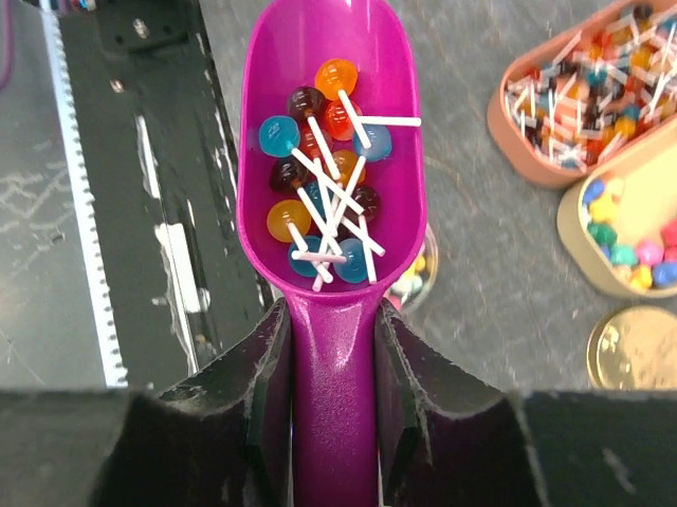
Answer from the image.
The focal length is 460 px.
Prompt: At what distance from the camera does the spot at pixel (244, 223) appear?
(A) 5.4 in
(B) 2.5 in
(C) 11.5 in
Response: A

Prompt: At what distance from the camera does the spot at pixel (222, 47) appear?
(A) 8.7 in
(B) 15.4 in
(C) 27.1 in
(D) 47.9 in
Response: B

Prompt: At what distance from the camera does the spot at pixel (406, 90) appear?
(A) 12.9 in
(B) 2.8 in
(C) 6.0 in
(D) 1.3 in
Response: C

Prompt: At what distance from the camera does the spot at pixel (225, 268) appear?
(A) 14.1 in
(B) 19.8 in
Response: A

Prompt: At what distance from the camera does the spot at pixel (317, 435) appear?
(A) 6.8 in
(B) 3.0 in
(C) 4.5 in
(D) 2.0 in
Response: C

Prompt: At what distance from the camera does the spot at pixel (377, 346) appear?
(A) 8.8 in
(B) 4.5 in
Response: B

